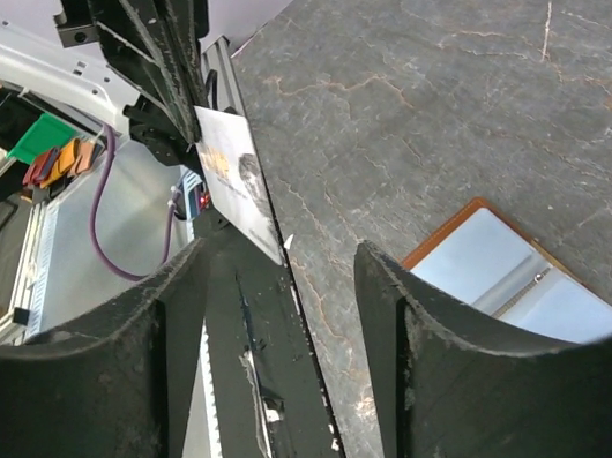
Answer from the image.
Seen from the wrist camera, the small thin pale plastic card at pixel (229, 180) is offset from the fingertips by 2 cm left.
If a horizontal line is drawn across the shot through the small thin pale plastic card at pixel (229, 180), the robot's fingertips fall below it.
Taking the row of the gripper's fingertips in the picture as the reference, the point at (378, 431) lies below it.
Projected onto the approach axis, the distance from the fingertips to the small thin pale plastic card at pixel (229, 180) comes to 4 cm.
